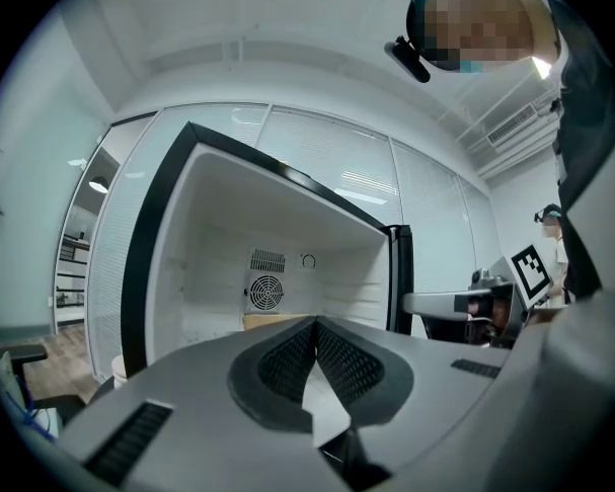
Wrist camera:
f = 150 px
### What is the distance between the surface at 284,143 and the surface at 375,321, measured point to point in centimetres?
111.4 cm

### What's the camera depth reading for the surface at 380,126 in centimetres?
114.1 cm

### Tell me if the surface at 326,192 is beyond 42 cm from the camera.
No

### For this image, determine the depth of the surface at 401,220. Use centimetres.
94.6 cm

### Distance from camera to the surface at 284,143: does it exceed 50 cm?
Yes

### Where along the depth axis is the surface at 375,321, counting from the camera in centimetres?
30.0 cm

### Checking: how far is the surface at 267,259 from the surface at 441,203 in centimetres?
155.5 cm

